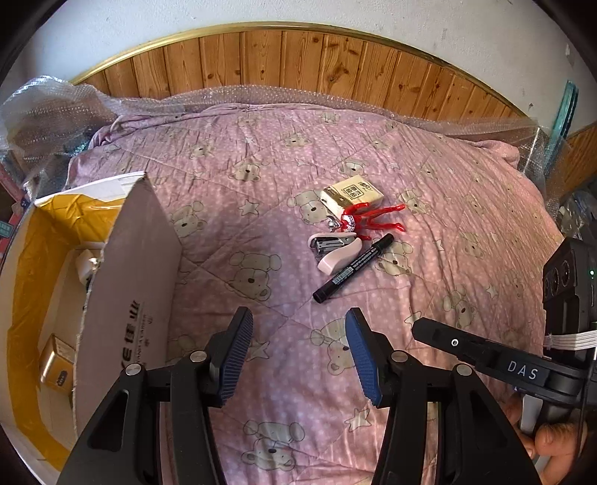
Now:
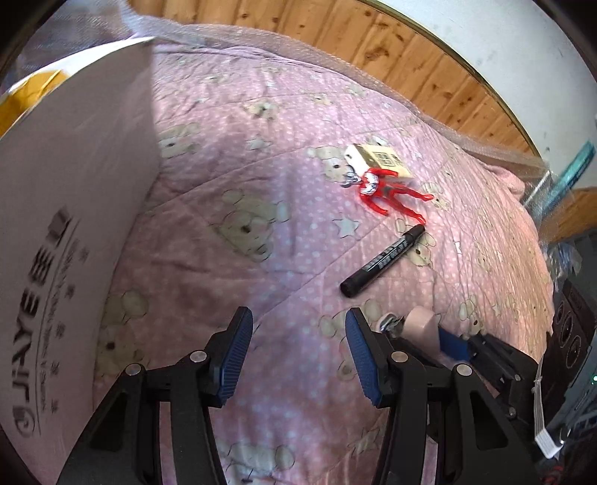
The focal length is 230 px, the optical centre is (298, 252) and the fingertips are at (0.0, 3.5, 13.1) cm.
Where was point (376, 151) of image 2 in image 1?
[345, 187]
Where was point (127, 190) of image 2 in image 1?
[164, 272]
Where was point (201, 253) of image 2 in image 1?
[224, 302]
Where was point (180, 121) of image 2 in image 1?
[185, 202]
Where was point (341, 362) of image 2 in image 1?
[329, 361]
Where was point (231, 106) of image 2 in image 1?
[222, 176]
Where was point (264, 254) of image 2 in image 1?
[266, 295]
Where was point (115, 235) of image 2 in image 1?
[165, 301]
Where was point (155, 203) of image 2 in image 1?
[185, 273]
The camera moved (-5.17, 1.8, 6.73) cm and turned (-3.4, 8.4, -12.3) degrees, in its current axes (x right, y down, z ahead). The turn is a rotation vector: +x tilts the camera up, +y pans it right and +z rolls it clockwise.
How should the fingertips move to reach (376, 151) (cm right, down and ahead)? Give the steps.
In image 1: (345, 187)
Lens distortion: too large to triangulate
Depth by eye ≈ 24.3 cm
Right of the camera ≈ 9.3 cm
Down from the camera ≈ -12.1 cm
Offset = (right, down, depth) - fingertips = (9.3, -12.1, 24.3) - (0.0, 3.5, 13.1) = (9.3, -15.6, 11.2) cm
Between the fingers? no
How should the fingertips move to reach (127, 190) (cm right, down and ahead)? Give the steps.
In image 1: (164, 272)
Lens distortion: too large to triangulate
Depth by eye ≈ 11.7 cm
Right of the camera ≈ -11.4 cm
Down from the camera ≈ -4.2 cm
Offset = (right, down, depth) - fingertips = (-11.4, -4.2, 11.7) - (0.0, 3.5, 13.1) = (-11.4, -7.7, -1.4) cm
Between the fingers? no
